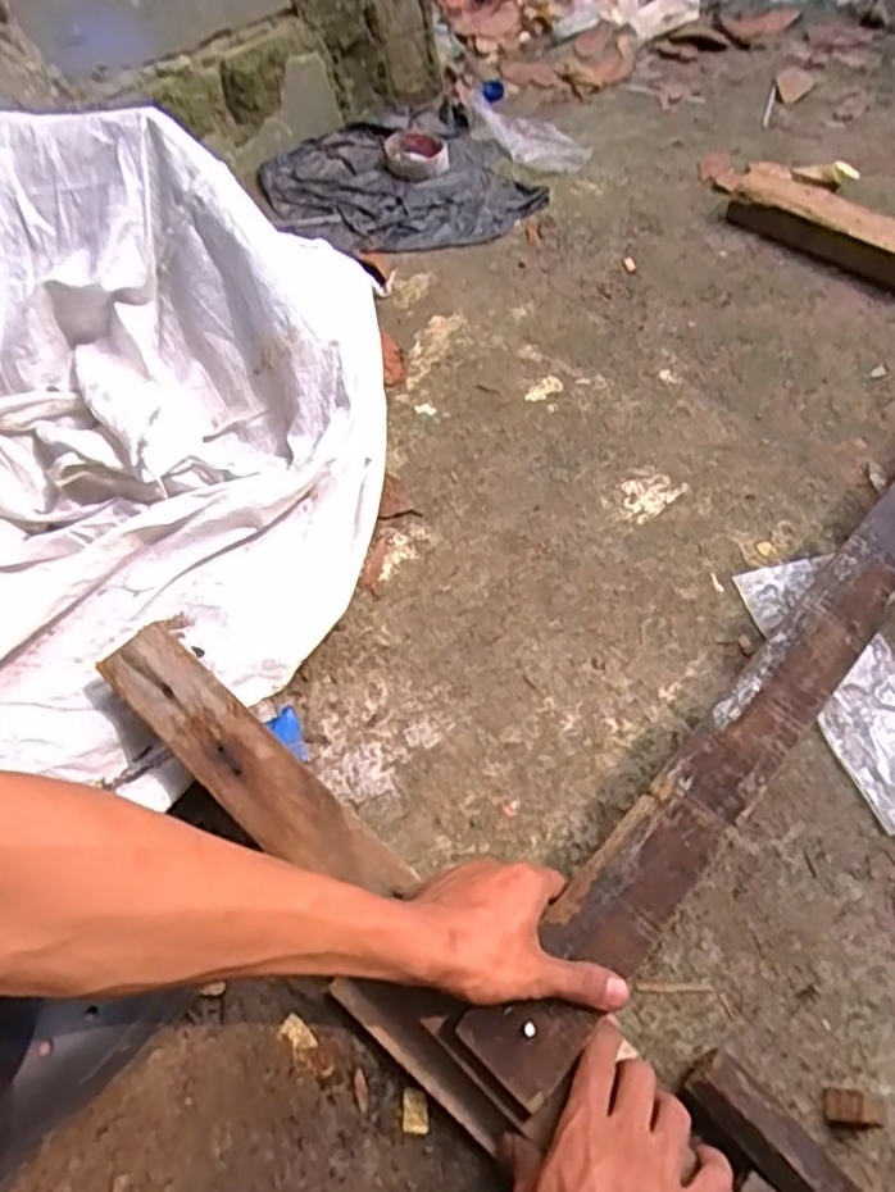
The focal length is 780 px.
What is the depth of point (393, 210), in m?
1.056
